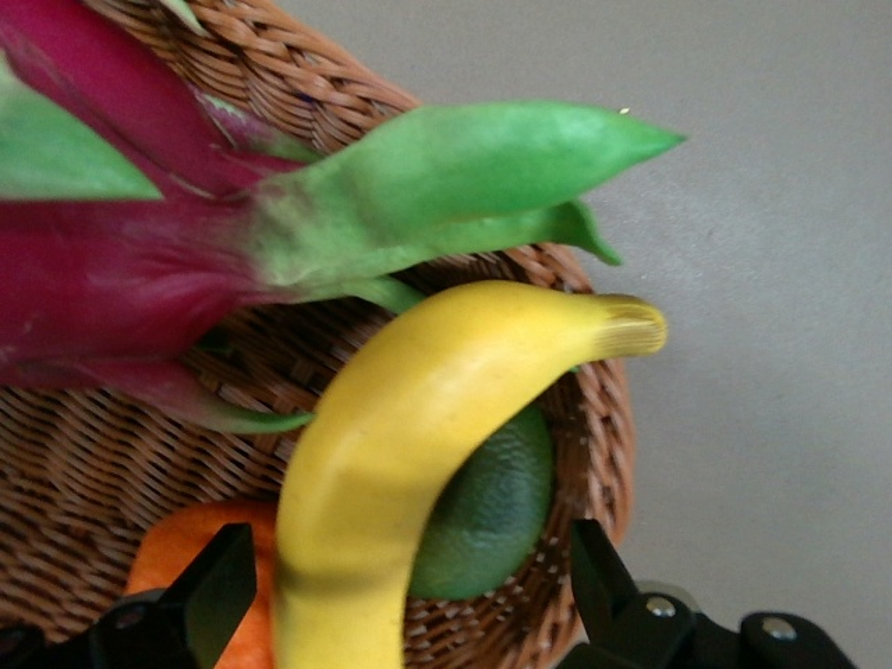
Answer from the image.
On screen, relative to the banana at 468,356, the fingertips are lower.
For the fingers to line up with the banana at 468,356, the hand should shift 1.5cm right.
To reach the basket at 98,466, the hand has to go left.
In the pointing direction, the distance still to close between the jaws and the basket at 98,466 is 5.6cm.
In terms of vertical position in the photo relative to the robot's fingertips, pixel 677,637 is further down.
